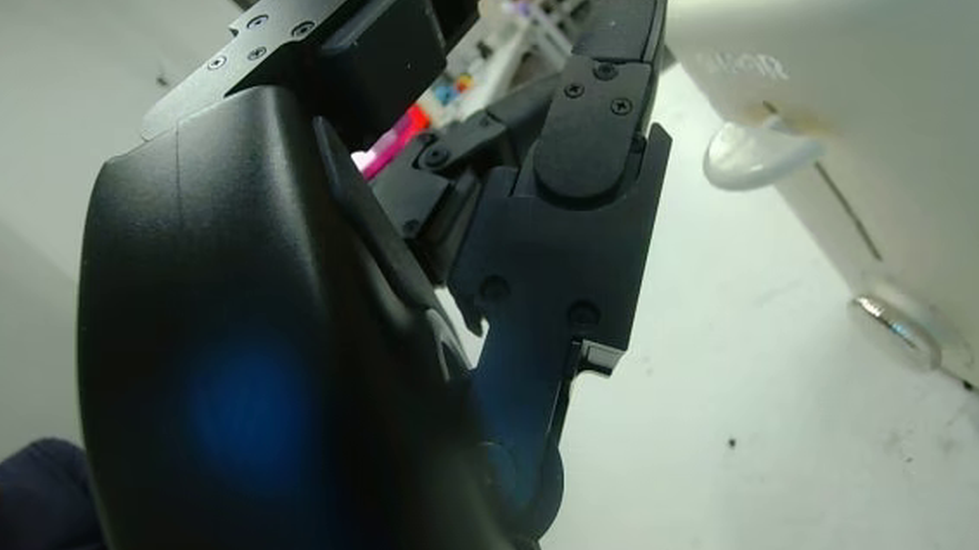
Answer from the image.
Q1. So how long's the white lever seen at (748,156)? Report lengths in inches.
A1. approx. 1.3 in

